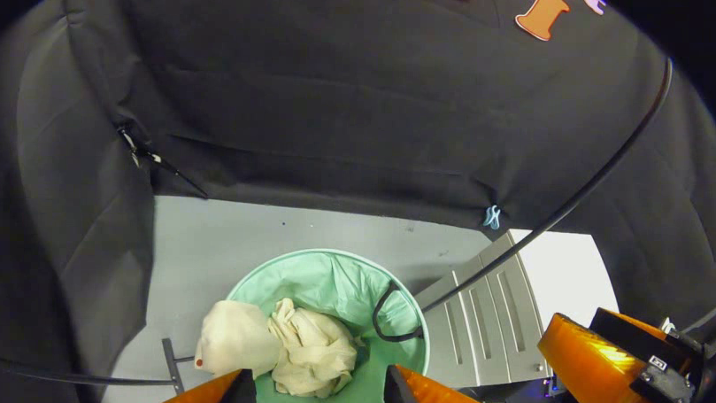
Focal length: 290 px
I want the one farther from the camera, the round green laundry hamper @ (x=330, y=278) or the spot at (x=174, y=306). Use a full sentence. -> From the camera's viewpoint, the farther of the round green laundry hamper @ (x=330, y=278) and the spot at (x=174, y=306) is the spot at (x=174, y=306).
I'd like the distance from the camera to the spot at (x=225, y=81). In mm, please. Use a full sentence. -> Seen from the camera, the spot at (x=225, y=81) lies at a depth of 680 millimetres.
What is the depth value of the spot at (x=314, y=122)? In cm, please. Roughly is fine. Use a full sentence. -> Relative to the camera, the spot at (x=314, y=122) sits at a depth of 86 centimetres.
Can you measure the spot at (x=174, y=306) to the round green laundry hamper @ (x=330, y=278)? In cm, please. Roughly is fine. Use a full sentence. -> From the spot at (x=174, y=306) to the round green laundry hamper @ (x=330, y=278) it is 66 centimetres.
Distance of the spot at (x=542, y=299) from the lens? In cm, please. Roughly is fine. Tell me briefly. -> The depth of the spot at (x=542, y=299) is 51 centimetres.
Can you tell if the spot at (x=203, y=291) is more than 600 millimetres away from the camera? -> yes
